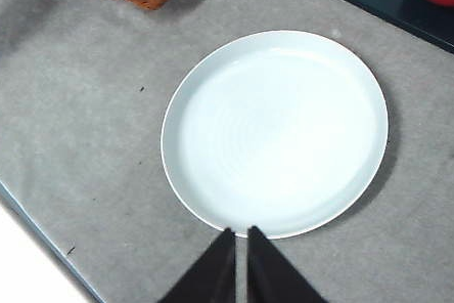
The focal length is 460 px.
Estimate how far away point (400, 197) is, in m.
0.344
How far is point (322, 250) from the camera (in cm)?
34.1
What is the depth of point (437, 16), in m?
0.395
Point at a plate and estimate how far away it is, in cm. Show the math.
Pixel: (275, 132)
Edges: (162, 134), (387, 134)
Span in pixels = 387 - 162 = 225 px
Physical span ≈ 18.5 cm
Distance = focal length · physical span / span in pixels = 460 · 18.5 / 225 = 37.8 cm
